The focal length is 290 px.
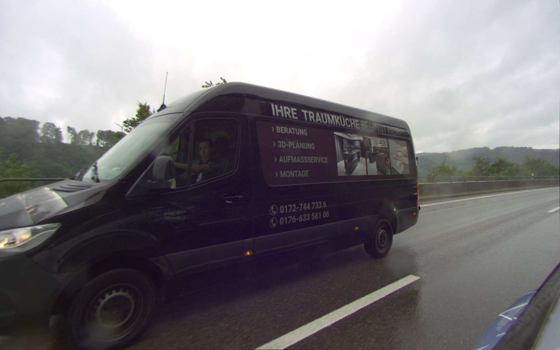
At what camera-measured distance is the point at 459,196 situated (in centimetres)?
1762

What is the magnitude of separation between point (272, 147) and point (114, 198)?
1.71 meters

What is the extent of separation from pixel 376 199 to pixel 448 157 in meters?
45.5

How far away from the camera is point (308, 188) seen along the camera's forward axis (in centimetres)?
390

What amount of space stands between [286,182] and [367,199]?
163 centimetres

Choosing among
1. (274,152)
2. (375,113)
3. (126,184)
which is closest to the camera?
(126,184)

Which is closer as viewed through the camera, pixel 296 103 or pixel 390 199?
pixel 296 103

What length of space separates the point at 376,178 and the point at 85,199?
4194mm

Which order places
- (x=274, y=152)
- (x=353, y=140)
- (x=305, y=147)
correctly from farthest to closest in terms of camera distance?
(x=353, y=140) → (x=305, y=147) → (x=274, y=152)

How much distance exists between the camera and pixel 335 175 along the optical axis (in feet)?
14.2

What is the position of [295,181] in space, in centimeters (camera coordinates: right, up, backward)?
(25, -13, -376)

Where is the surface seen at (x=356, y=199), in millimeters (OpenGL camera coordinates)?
(1283, -429, -4623)

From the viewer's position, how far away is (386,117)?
5.45m

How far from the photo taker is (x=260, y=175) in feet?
11.1

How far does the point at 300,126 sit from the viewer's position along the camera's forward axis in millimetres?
3907

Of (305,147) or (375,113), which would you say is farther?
(375,113)

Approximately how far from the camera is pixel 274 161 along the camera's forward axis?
3.60 m

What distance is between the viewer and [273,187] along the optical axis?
347 centimetres

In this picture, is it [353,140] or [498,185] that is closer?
[353,140]

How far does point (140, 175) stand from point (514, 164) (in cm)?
6105

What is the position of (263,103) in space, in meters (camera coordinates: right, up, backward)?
(-0.15, 0.79, -3.52)

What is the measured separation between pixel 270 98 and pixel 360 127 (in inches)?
75.9

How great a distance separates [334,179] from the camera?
4.28 m
